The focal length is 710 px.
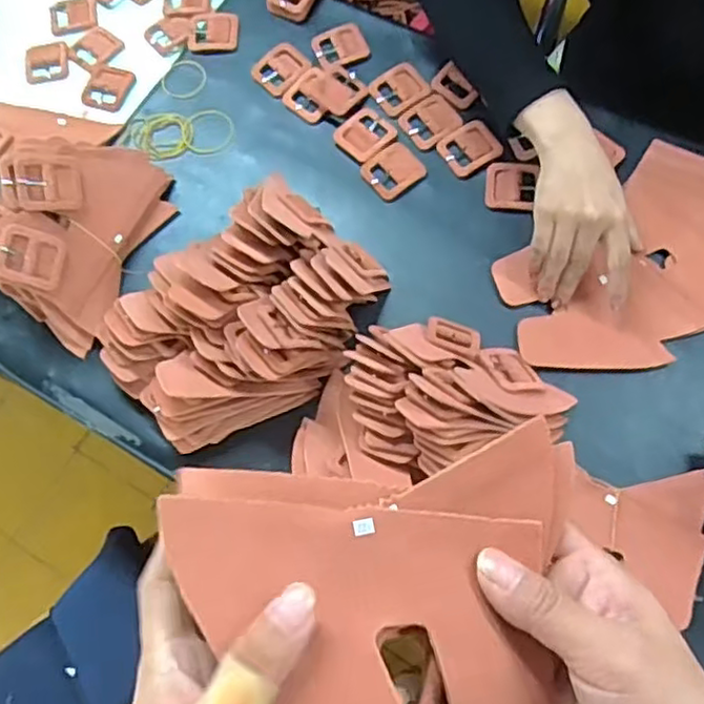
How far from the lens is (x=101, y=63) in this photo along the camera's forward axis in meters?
0.746

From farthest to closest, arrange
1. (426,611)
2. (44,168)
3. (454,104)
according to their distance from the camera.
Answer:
1. (454,104)
2. (44,168)
3. (426,611)

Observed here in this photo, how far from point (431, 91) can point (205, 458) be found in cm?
41.0

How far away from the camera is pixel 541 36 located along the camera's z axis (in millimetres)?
1057

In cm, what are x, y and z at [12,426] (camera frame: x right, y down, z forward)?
(-68.1, 14.8, 141.4)

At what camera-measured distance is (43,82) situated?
74.2cm

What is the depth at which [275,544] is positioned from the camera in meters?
0.265

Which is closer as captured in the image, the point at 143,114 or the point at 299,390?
the point at 299,390

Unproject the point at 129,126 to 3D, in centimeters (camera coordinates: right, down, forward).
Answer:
(-22.2, -22.5, 70.6)

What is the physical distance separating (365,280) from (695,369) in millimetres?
286

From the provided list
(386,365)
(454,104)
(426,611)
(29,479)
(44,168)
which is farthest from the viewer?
(29,479)

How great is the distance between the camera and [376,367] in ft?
1.793

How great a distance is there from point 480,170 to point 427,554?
47.2 centimetres

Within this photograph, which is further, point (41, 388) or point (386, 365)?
point (41, 388)

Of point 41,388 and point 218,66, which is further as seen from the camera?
point 218,66

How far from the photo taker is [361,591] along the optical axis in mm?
257

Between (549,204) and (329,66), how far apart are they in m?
0.278

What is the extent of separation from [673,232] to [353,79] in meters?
0.333

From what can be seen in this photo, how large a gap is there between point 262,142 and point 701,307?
431 millimetres

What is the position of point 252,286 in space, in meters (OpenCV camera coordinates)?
(-0.083, -0.055, 0.588)

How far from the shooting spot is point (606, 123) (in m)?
0.684

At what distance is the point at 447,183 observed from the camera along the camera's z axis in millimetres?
660

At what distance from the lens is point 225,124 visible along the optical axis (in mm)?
702
